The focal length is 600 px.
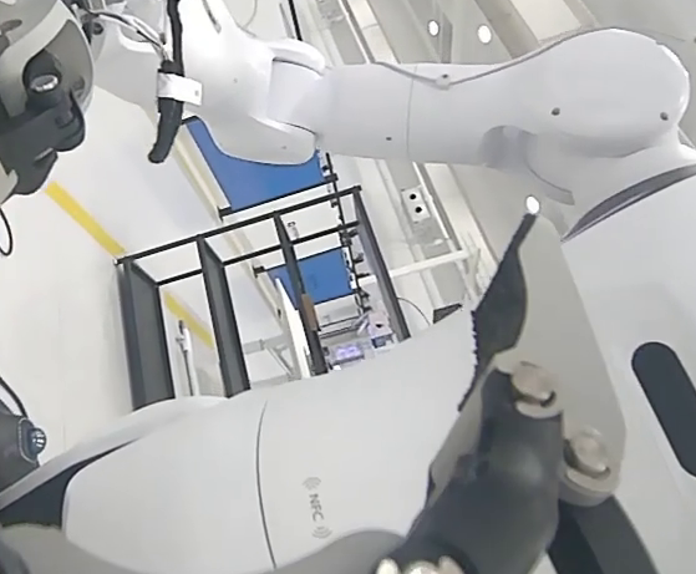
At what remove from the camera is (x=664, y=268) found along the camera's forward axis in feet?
1.251

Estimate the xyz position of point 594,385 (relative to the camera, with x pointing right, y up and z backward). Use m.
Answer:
(0.035, -0.014, -0.097)

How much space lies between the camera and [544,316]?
0.105 m

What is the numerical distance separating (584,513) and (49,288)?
2043 mm

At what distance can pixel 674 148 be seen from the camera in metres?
0.482

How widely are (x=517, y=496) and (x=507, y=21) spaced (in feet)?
18.688

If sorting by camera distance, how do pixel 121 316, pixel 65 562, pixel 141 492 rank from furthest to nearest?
pixel 121 316 → pixel 141 492 → pixel 65 562

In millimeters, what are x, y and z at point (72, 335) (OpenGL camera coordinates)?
(-933, -183, -1955)

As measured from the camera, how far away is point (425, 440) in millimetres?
430

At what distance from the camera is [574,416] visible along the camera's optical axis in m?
0.093

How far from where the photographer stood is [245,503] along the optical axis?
1.482 ft

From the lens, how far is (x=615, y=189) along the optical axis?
0.486 metres

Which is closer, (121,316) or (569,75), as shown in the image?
(569,75)

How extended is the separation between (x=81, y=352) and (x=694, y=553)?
1963mm

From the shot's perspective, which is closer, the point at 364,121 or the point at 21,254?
the point at 364,121

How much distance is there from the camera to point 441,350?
18.21 inches

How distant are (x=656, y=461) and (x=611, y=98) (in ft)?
0.858

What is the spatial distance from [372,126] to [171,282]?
2.485m

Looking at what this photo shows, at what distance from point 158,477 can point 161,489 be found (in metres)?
0.010

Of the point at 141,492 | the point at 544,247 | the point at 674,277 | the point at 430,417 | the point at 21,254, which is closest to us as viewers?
the point at 544,247

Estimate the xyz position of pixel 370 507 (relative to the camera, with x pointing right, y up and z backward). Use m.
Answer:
(0.013, -0.144, -0.428)

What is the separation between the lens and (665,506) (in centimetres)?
35.7

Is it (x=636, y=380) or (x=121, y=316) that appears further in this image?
(x=121, y=316)
